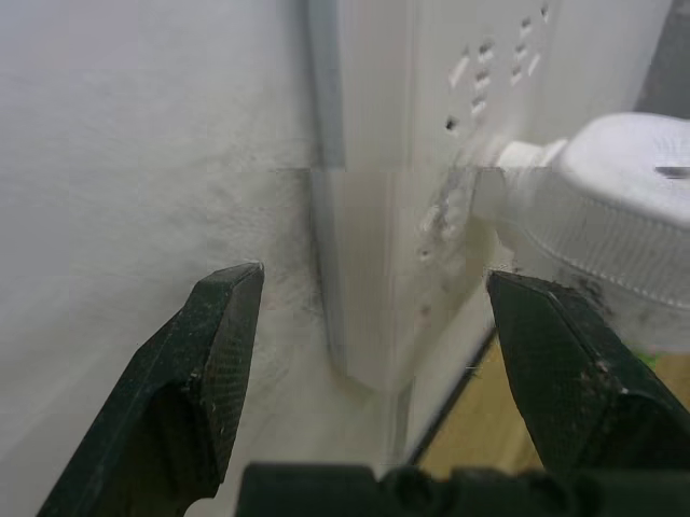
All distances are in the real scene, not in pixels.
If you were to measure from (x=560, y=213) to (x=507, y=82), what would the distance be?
0.052 meters

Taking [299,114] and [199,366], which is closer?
[199,366]

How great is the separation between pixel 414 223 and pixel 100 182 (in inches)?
2.93

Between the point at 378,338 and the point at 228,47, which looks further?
the point at 378,338

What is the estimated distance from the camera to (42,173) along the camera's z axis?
0.066 m

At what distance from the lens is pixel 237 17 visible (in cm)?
8.4

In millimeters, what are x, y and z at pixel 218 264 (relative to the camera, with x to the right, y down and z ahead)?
(-30, 2, 100)

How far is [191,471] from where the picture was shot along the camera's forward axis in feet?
0.225

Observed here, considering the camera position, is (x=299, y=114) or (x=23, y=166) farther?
(x=299, y=114)

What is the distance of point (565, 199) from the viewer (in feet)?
0.322

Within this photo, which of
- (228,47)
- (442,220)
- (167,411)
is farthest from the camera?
(442,220)

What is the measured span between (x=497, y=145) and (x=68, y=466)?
0.136 metres

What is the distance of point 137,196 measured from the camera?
7.9 centimetres

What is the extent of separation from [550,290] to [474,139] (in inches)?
2.27

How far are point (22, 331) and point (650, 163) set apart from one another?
0.129m

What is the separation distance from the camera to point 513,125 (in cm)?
14.5

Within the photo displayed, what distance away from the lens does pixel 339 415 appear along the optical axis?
0.601 ft

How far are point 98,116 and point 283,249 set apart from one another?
5.8 centimetres

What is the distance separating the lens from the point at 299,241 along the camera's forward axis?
0.122 m

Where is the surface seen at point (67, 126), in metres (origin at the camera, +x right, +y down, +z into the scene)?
(-0.044, -0.020, 0.067)

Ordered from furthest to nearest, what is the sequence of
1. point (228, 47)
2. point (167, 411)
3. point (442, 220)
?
point (442, 220) → point (228, 47) → point (167, 411)

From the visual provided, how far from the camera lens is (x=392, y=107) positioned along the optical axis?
9.4 cm

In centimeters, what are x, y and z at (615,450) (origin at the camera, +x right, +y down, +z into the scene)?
(4.0, 2.9, 6.2)
